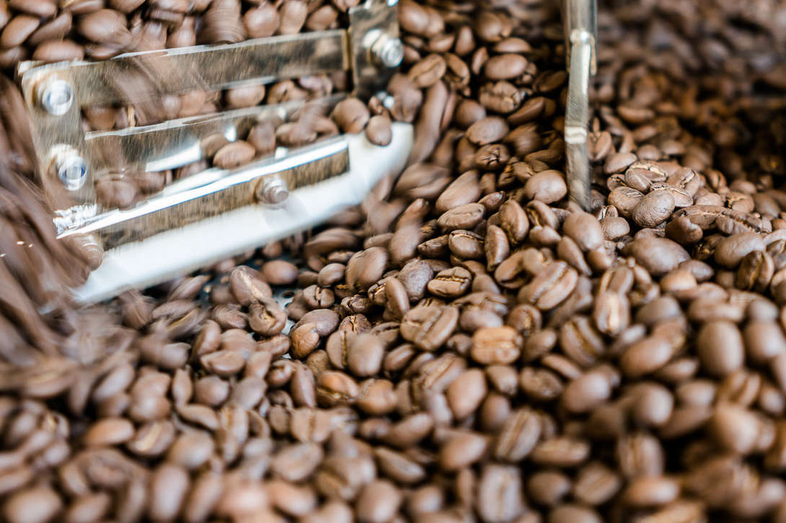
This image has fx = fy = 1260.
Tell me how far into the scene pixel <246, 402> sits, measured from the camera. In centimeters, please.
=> 26.8 cm or so.
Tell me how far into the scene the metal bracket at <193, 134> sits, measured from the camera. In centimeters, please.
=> 30.5 cm or so.
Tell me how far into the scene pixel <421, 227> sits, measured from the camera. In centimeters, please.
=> 30.8 cm or so.
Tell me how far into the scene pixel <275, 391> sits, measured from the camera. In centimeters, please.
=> 27.4 cm or so.
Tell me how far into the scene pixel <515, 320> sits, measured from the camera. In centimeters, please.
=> 26.8 cm or so.
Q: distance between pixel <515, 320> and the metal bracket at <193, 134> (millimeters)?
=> My estimate is 94 mm.
